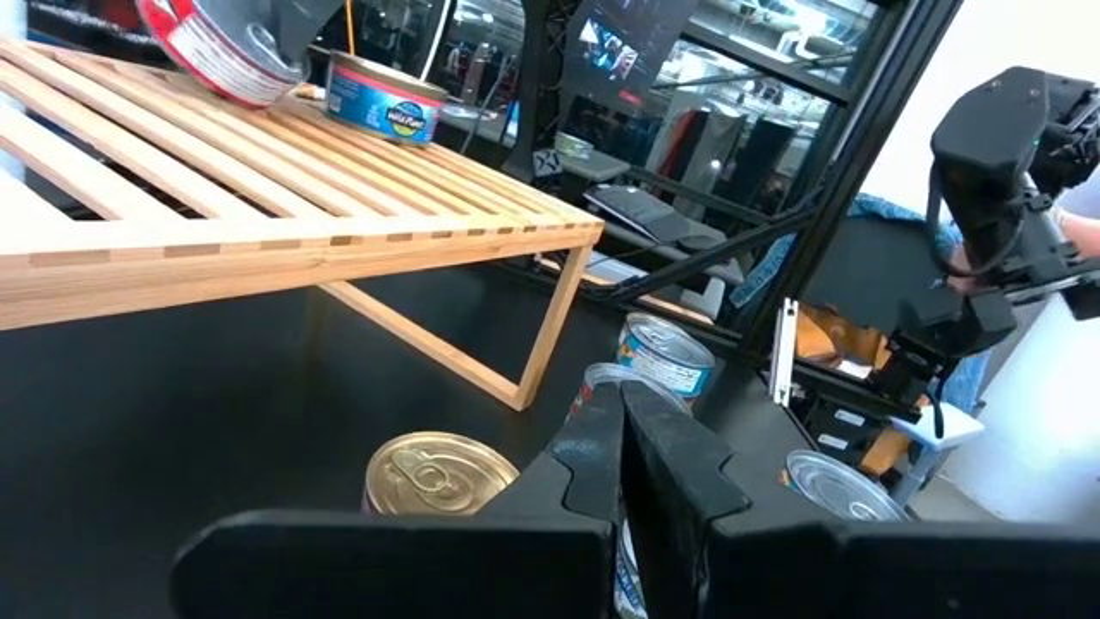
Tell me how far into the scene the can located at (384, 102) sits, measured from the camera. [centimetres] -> 33 centimetres
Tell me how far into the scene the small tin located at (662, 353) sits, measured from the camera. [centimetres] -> 49 centimetres
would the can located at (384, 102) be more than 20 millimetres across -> yes
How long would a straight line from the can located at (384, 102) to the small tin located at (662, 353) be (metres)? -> 0.30 metres
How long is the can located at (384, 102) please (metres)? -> 0.07 metres
